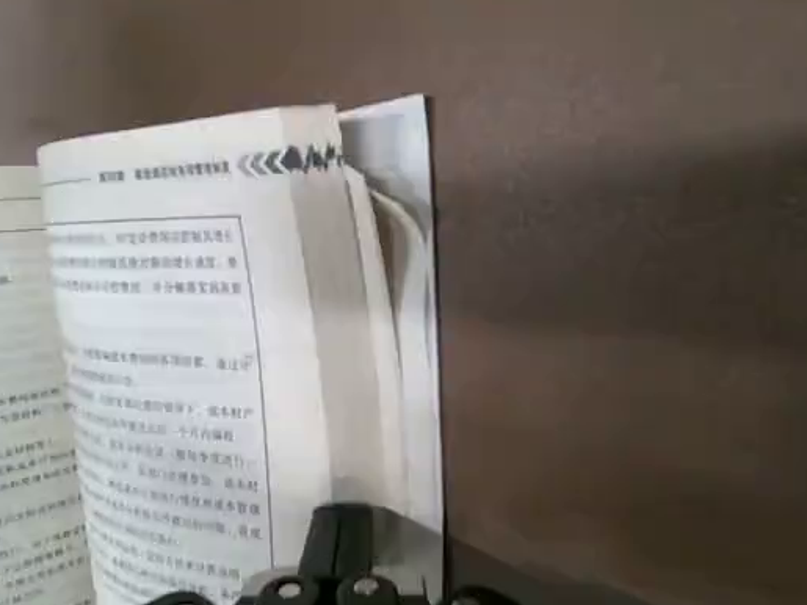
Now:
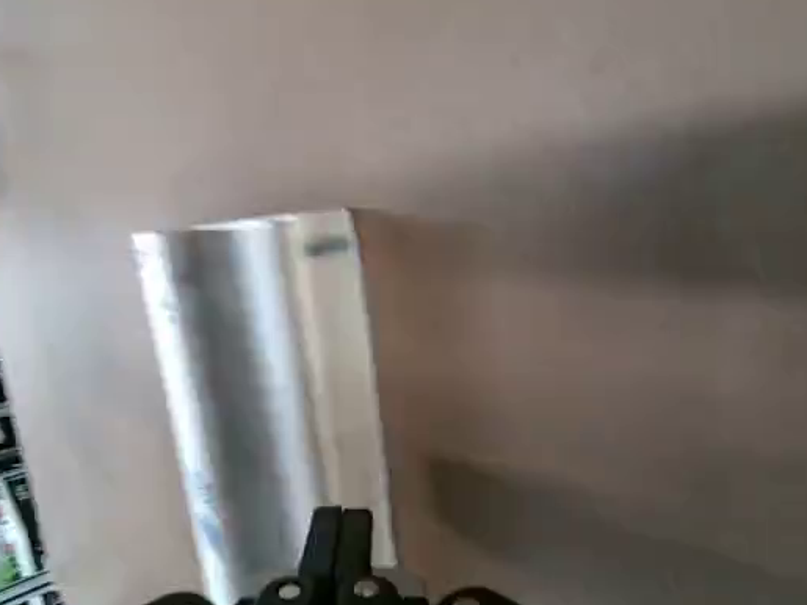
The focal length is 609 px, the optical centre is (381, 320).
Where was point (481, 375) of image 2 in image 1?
[685, 389]
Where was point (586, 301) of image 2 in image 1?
out of view
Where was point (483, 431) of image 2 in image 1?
[669, 482]
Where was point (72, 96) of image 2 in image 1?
out of view
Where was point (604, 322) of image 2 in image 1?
out of view
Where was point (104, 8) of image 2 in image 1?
out of view
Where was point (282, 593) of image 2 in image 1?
on the gripper
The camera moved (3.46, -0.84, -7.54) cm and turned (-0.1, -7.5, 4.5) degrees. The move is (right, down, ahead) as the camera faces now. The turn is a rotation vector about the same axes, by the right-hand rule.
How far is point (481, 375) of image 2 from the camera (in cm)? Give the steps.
In image 1: (685, 389)
Lens distortion: small
With the camera's turn undone = (685, 389) rotated by (0.1, 7.5, -4.5) degrees = (797, 364)
Parallax in x = 797 − 481 = 316 px
Pixels from centre = 797 − 381 = 416 px
Depth = (focal length × move right − pixels from centre × move ahead) / parallax = (609 × 3.46 − 416 × (-7.54)) / 316 = (2107.14 − (-3136.64)) / 316 = 5243.78 / 316 = 16.6 cm
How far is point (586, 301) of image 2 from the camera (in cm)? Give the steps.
In image 1: out of view, so can't triangulate
Depth by eye ≈ 13.5 cm
